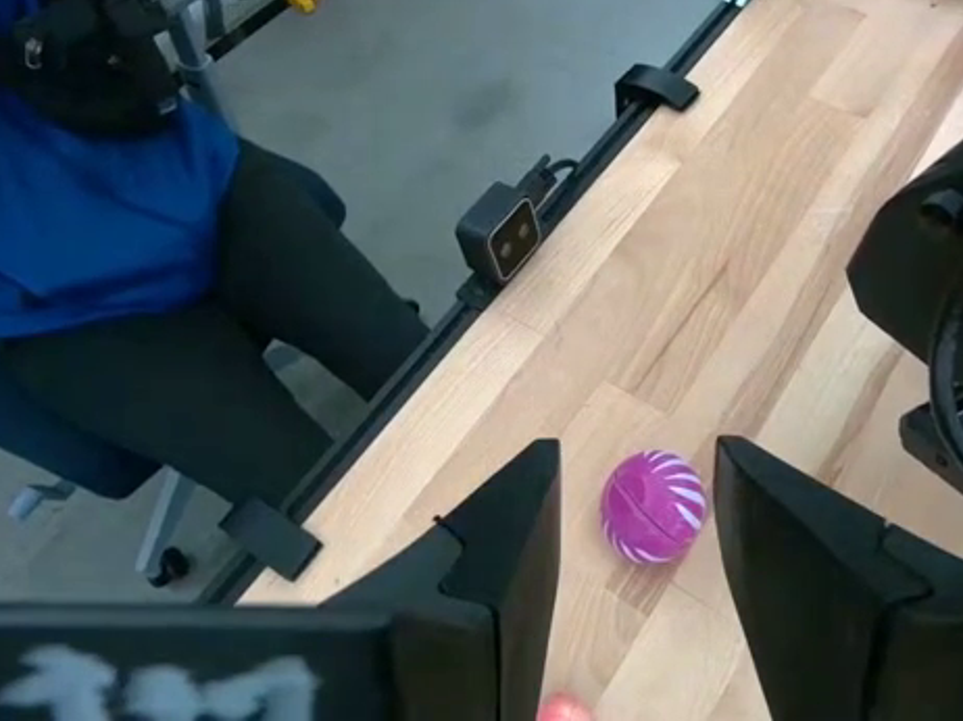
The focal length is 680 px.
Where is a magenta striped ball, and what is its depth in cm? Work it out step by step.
Location: (653, 505)
Opposite edges: (653, 451), (653, 561)
Span in the image = 561 - 451 = 110 px
Physical span: about 5.3 cm
Distance = focal length * physical span / span in the image = 680 * 5.3 / 110 = 32.8 cm
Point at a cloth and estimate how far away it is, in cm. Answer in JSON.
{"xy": [55, 219], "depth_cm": 65.7}
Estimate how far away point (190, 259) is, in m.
0.74
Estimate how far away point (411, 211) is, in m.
1.57
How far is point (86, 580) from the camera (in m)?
1.21
